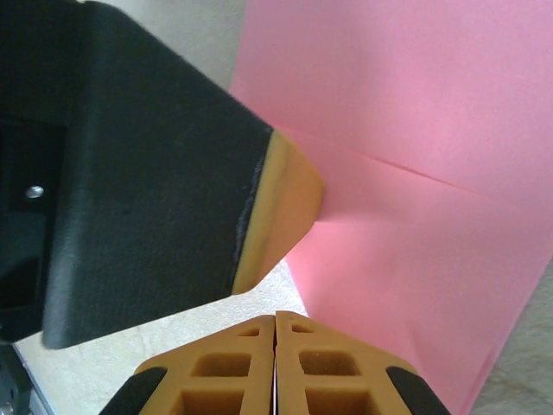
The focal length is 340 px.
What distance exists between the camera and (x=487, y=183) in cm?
7.6

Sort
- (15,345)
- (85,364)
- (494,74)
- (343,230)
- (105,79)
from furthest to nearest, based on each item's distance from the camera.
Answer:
(15,345), (85,364), (343,230), (494,74), (105,79)

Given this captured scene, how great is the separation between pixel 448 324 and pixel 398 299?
1.3 centimetres

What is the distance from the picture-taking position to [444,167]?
81mm

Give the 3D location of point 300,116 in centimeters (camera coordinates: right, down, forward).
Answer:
(0.8, -2.7, 10.3)

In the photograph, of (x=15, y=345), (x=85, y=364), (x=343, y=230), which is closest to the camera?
(x=343, y=230)

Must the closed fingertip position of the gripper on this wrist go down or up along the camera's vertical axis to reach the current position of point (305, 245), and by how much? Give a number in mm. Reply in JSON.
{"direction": "up", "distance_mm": 21}

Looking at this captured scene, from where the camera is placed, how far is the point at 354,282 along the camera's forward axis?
99 mm

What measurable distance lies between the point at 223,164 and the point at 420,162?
2.00 inches

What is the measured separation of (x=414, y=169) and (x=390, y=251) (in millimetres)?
22

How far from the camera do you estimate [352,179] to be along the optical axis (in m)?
0.095

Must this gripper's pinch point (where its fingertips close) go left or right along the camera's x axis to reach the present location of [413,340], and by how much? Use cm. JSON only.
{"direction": "right", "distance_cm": 3.6}

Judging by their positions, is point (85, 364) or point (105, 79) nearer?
point (105, 79)

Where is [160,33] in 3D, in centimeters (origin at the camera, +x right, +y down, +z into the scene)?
(-4.6, -6.9, 13.6)

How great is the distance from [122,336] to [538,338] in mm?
182

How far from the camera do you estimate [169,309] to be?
0.065m

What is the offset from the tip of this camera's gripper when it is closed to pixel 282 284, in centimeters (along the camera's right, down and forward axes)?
(0.2, -0.8, 2.0)

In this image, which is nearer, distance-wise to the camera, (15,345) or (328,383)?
(328,383)

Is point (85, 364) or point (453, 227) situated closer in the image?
point (453, 227)

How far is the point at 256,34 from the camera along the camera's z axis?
0.356 feet

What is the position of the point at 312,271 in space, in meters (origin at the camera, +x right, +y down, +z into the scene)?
(0.012, 0.021, 0.107)

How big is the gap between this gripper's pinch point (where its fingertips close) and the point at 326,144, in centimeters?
5.4

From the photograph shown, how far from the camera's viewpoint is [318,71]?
0.097 meters

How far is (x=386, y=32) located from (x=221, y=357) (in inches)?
3.41

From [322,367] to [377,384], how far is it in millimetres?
17

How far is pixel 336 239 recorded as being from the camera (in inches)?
3.96

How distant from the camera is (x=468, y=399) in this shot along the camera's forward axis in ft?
0.276
